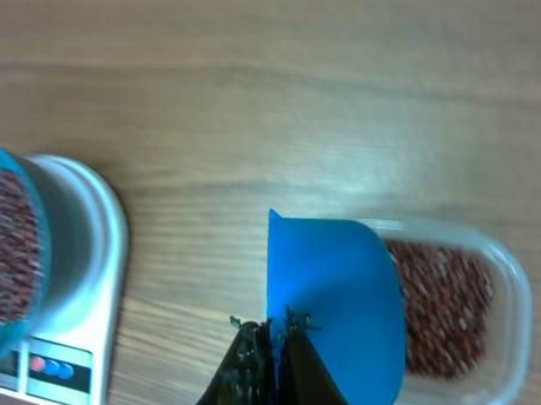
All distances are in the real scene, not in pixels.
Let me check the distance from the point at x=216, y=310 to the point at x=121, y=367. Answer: 10.5 cm
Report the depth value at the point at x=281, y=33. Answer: Maybe 33.5 cm.
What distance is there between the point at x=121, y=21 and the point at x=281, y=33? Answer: Close to 15.8 cm.
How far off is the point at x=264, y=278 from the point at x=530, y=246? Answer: ~21.0 cm
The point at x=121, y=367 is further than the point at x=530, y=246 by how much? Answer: by 6.5 cm
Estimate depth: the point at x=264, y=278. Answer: That's 32.5 cm.
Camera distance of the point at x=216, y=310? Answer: The point at x=216, y=310 sits about 33.3 cm away.
